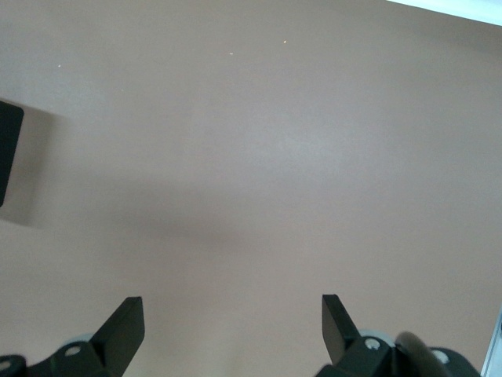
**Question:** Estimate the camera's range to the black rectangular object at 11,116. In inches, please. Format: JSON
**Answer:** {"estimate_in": 23.6}

